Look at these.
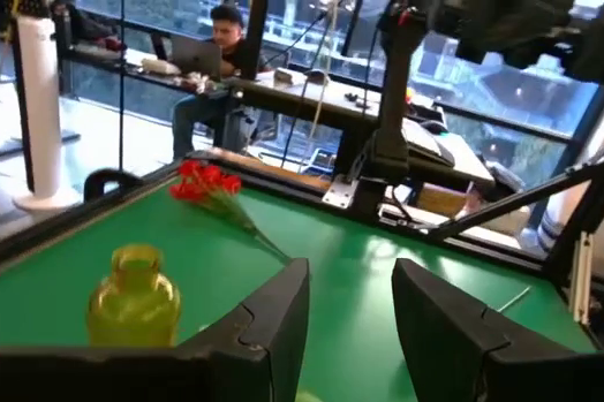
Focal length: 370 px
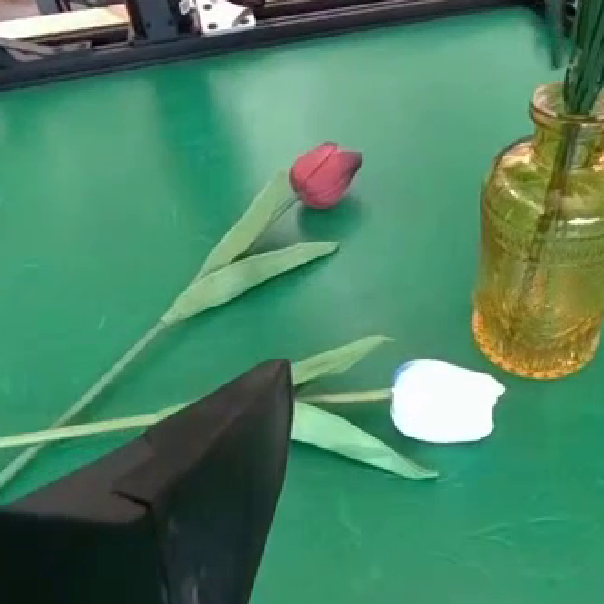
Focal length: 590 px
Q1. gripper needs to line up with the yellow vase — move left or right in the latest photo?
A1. right

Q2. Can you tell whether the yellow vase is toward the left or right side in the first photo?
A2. left

